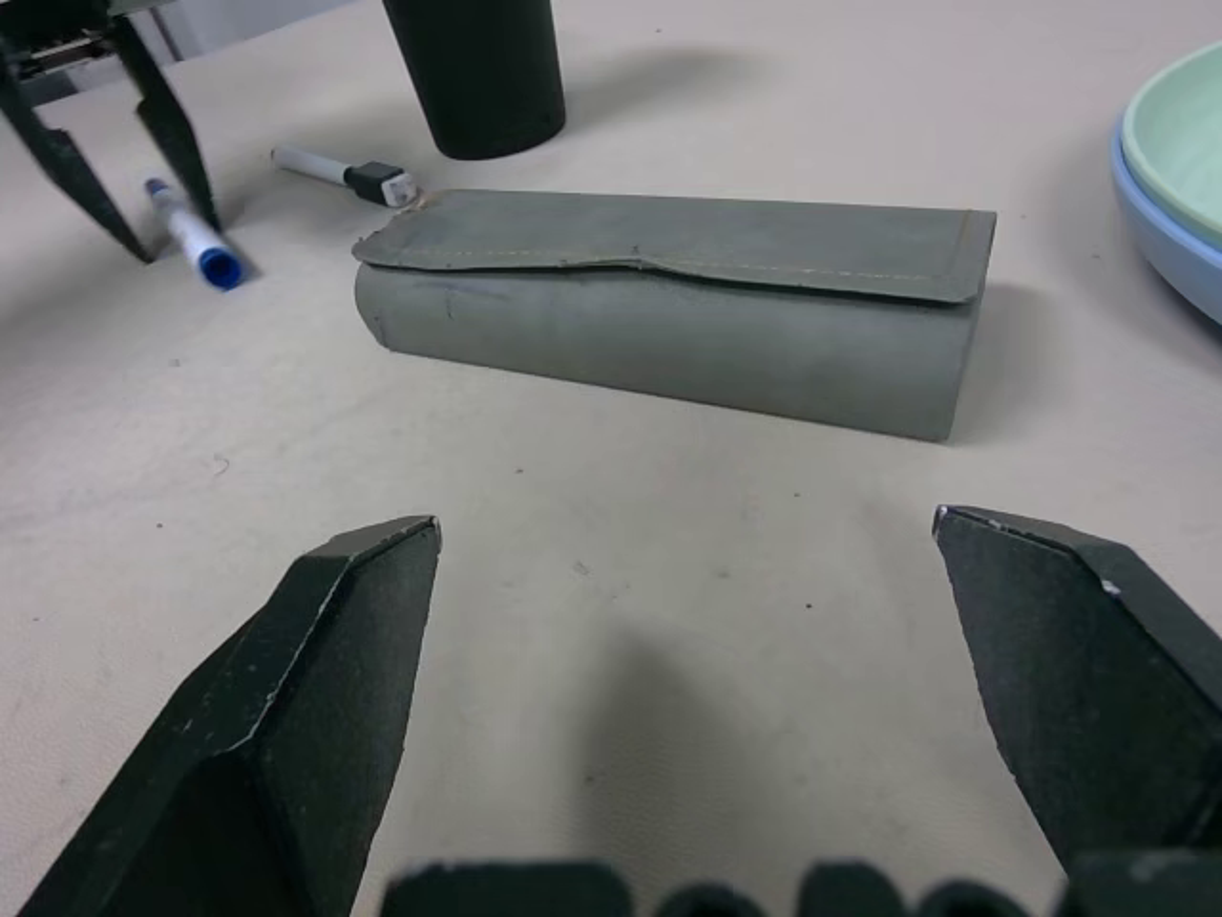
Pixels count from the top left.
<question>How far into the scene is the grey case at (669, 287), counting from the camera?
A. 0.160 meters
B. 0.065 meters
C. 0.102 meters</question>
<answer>A</answer>
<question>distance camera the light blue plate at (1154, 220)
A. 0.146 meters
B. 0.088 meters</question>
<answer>A</answer>
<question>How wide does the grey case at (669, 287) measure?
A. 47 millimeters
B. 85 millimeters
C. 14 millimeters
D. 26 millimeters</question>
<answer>A</answer>
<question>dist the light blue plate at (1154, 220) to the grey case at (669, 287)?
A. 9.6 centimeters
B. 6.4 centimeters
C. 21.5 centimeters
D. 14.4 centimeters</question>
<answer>A</answer>
